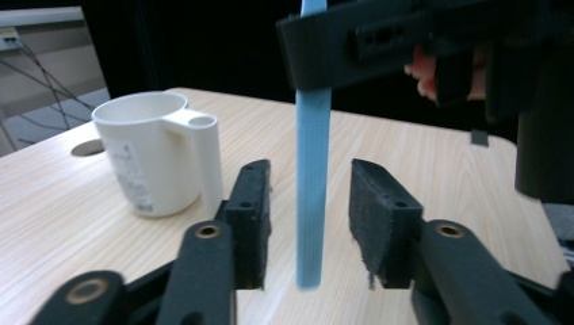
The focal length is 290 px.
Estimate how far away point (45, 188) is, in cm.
31.0
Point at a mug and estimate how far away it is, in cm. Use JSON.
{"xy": [160, 138], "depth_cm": 22.6}
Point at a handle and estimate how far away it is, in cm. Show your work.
Position in the image: (188, 122)
Edges: (183, 109), (223, 187)
Size in pixels = √((223 − 183)² + (187 − 109)²) = 88 px
True size ≈ 7.1 cm
Depth = focal length × true size ÷ size in pixels = 290 × 7.1 ÷ 88 = 23.4 cm
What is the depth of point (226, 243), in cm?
6.3
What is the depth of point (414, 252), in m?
0.069
